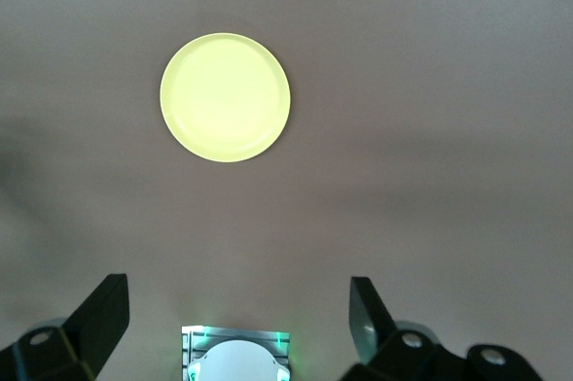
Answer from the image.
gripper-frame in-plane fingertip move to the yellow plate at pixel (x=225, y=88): left by 4.7 cm and up by 10.2 cm
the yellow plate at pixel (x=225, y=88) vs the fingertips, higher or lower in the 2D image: higher
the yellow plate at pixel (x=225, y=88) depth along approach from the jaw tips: 39.6 cm
